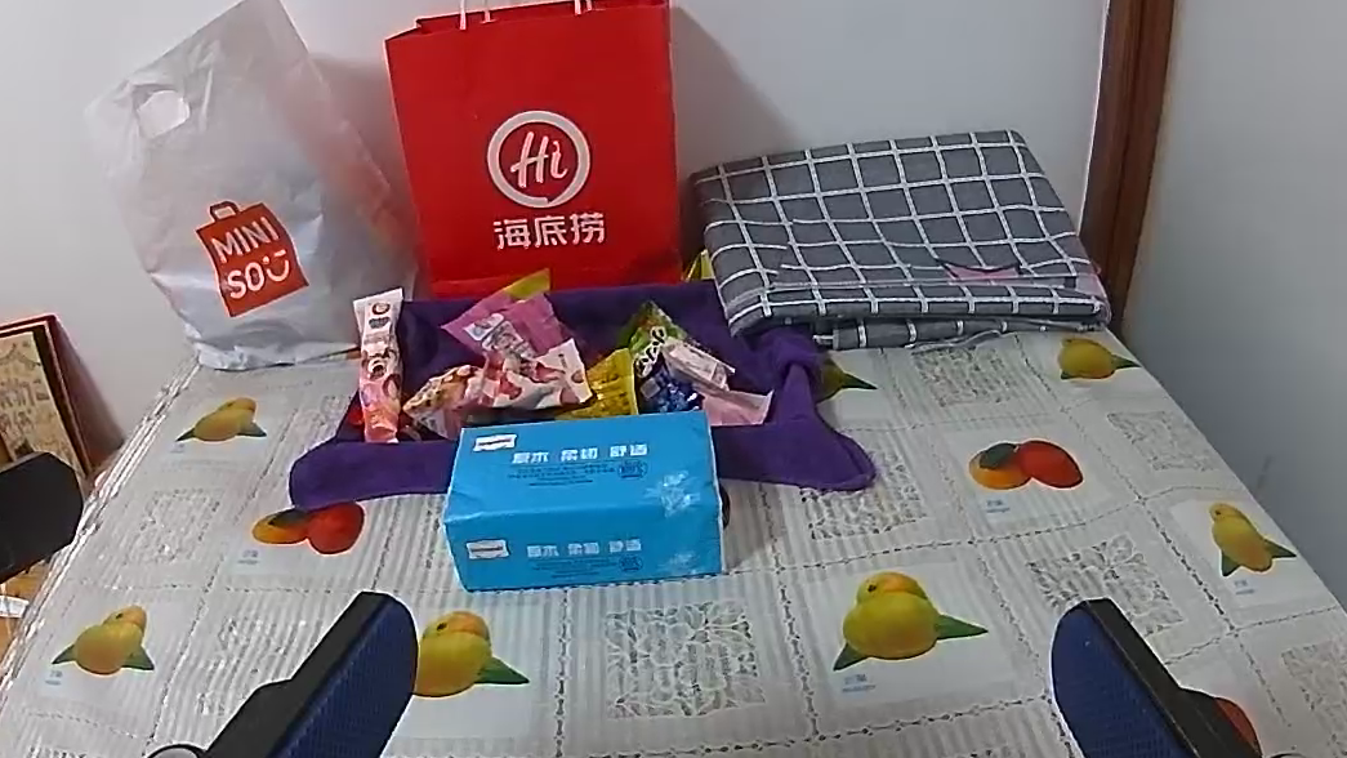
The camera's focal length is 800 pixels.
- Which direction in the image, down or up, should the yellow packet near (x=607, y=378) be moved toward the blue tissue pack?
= down
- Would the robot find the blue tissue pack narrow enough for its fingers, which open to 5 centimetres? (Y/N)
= N
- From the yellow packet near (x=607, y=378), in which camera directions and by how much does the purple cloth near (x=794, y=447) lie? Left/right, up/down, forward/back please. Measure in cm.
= right by 12.3, then down by 4.5, then back by 1.3
